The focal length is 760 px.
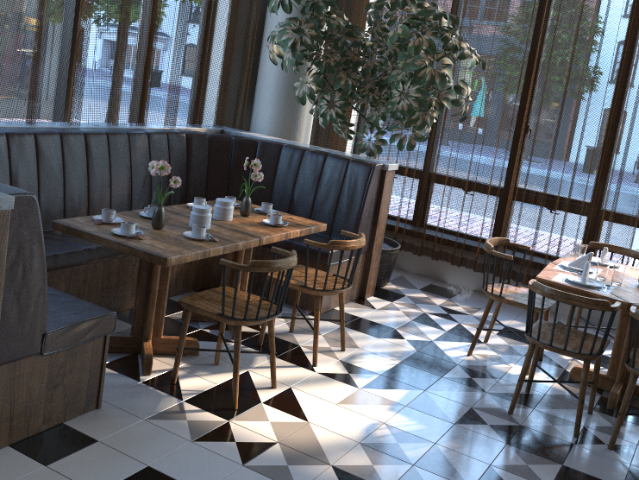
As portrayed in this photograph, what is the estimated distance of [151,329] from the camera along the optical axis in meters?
4.55

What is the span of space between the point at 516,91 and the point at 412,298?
6.70ft

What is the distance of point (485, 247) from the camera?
5366 mm

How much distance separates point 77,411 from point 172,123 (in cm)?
323

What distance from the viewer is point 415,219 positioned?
24.1 ft

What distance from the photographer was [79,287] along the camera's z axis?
4887mm

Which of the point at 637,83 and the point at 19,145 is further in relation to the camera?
the point at 637,83

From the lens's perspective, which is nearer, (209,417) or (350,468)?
(350,468)

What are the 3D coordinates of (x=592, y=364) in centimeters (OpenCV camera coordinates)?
(203, 92, 572)

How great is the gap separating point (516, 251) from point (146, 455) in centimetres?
432

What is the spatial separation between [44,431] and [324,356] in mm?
1938

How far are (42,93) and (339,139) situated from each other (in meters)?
3.13

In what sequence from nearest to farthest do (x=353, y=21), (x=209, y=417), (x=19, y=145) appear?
(x=209, y=417)
(x=19, y=145)
(x=353, y=21)

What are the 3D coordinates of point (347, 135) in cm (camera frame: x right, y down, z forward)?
(26, -96, 696)

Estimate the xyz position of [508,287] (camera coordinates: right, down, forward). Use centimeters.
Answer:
(139, 34, 564)

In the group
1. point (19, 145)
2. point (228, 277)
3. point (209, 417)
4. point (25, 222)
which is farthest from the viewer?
point (228, 277)

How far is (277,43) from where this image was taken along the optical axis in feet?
22.0

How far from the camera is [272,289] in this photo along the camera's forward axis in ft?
16.3

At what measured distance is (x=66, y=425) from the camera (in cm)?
372

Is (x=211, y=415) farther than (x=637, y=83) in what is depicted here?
No

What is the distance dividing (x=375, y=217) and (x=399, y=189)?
3.88ft

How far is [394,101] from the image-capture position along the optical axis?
19.7 ft

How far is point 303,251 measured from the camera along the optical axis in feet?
19.1
